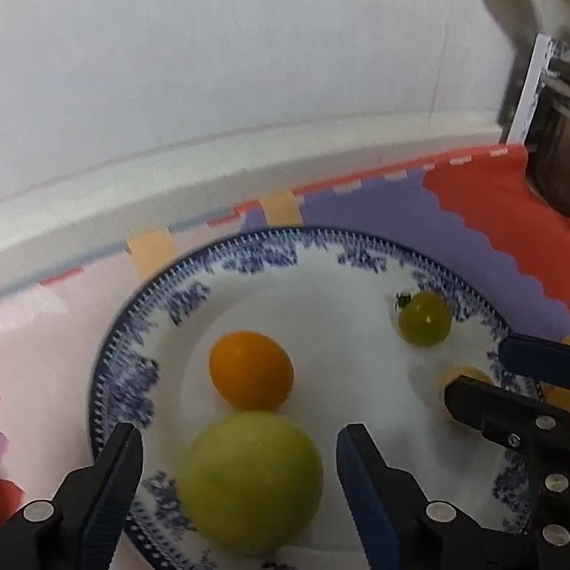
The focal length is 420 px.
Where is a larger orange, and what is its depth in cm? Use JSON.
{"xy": [249, 366], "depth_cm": 16.3}
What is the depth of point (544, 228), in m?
0.291
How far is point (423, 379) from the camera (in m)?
0.189
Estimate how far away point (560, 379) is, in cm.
13.5
